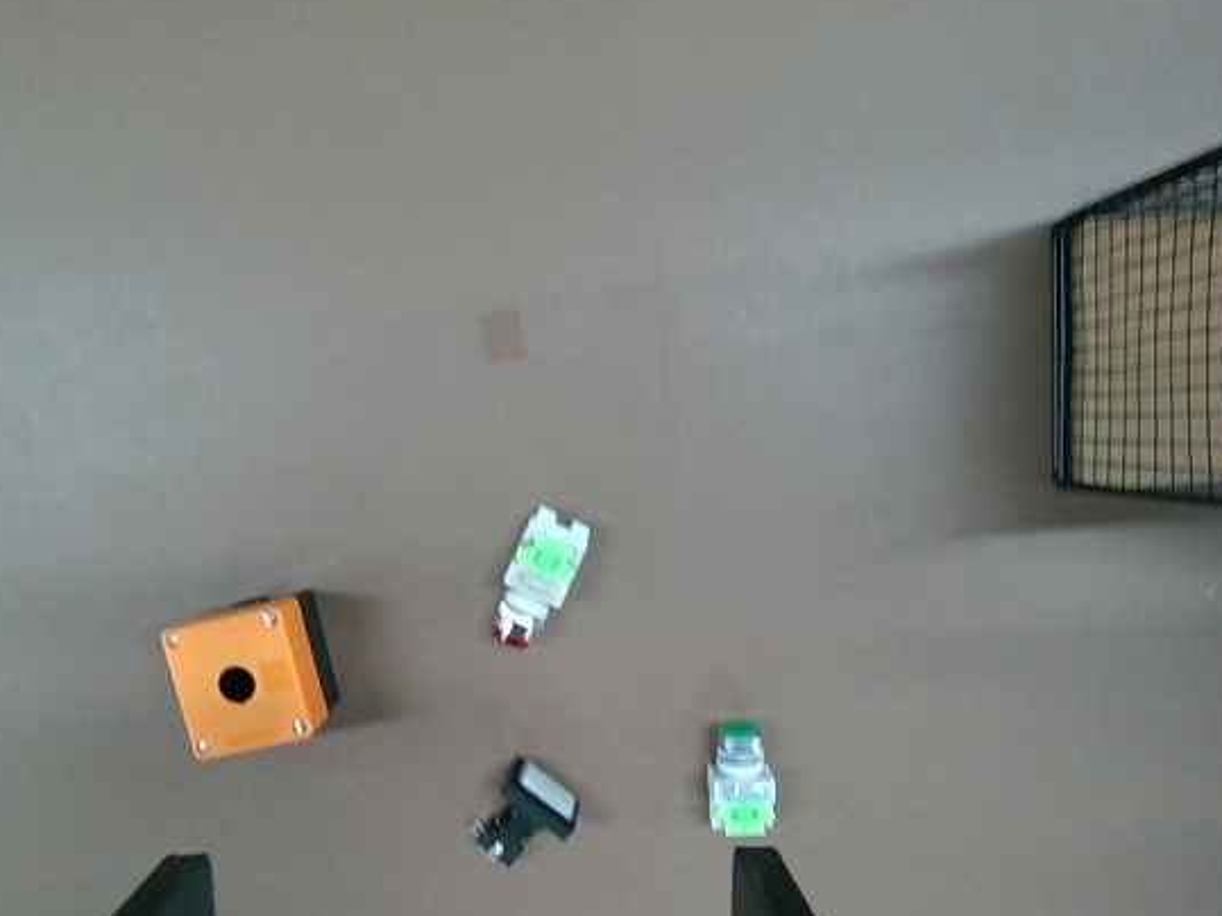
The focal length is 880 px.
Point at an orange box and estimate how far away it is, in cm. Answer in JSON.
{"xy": [252, 676], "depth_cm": 50.2}
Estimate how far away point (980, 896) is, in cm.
55.8
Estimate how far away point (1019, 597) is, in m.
0.533
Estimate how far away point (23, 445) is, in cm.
54.3
